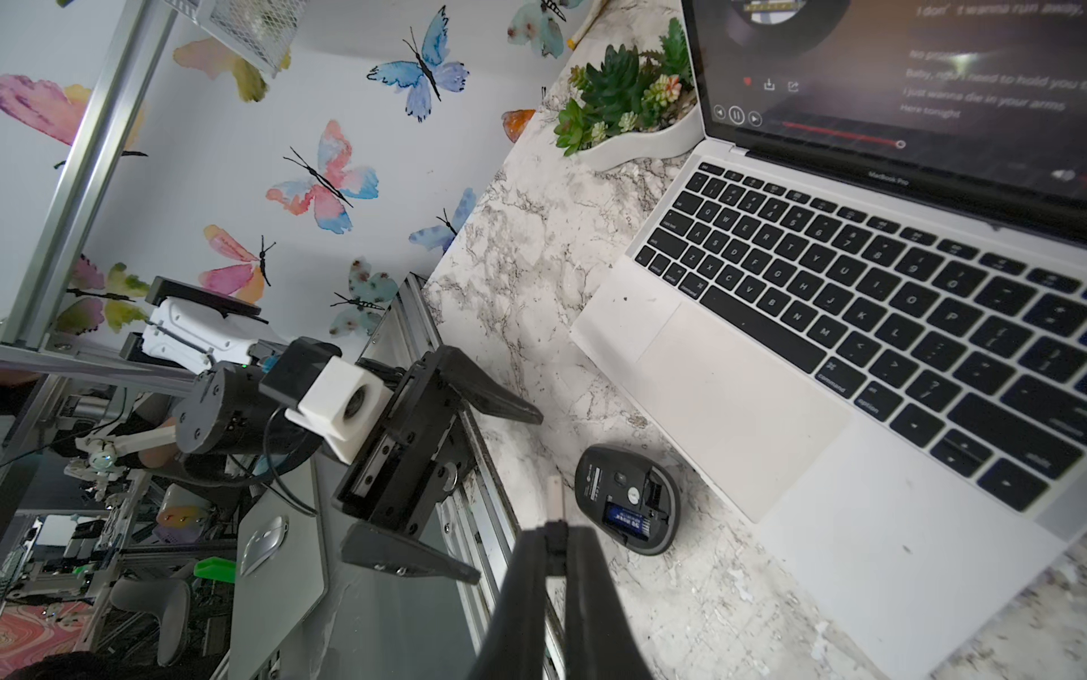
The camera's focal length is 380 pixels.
The trackpad measures 9 centimetres across.
distance from the trackpad near (749, 416) to the laptop near (835, 315) is roughly 8 centimetres
Relative to the camera, the laptop near (835, 315) sits at a depth of 24 centimetres.
